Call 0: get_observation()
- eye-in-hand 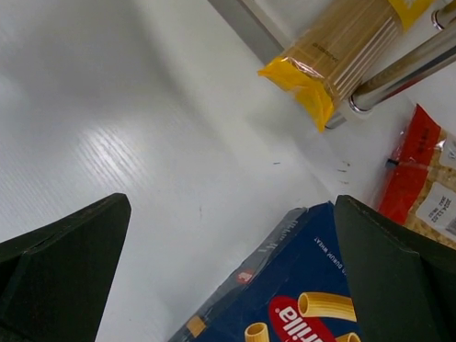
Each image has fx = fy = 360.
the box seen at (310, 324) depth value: 30.4 cm
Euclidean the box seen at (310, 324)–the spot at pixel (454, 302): 26.5 cm
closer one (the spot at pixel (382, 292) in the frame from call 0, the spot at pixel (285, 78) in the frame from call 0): the spot at pixel (382, 292) in the frame from call 0
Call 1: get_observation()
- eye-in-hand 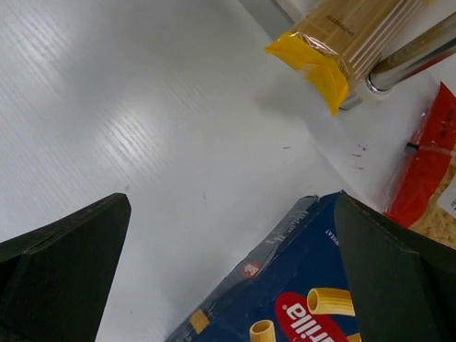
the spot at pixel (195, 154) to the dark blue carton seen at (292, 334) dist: 17.9 cm
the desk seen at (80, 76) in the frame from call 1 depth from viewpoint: 33.9 cm
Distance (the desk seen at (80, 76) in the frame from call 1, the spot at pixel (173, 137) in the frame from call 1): 10.3 cm
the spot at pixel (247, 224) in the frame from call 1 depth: 35.4 cm
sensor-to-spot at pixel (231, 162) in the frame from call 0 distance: 38.6 cm
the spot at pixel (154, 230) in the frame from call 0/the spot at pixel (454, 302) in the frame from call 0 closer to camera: the spot at pixel (454, 302) in the frame from call 0
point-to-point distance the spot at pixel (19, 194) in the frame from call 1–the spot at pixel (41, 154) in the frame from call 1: 3.9 cm
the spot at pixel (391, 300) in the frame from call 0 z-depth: 9.2 cm
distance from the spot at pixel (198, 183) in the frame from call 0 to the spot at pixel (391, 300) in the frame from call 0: 29.3 cm
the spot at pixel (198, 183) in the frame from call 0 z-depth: 37.5 cm
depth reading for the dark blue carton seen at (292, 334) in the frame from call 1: 28.1 cm
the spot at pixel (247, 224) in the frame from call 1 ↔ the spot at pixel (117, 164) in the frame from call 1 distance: 13.4 cm
